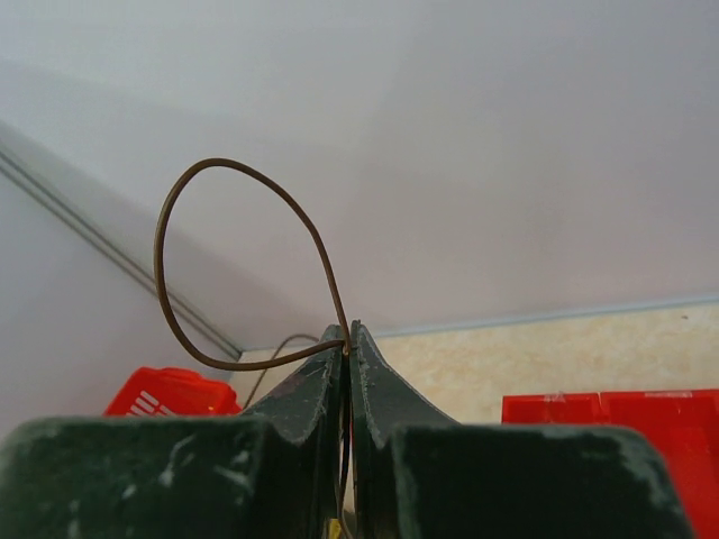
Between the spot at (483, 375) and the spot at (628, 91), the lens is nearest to the spot at (628, 91).
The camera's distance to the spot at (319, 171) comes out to 25.9 in.
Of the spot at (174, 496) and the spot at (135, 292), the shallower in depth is the spot at (174, 496).
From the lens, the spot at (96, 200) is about 33.9 in away.
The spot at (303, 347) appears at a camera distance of 40.9 in.
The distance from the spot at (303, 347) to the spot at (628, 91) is 31.5 in.
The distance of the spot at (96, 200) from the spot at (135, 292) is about 8.7 in.
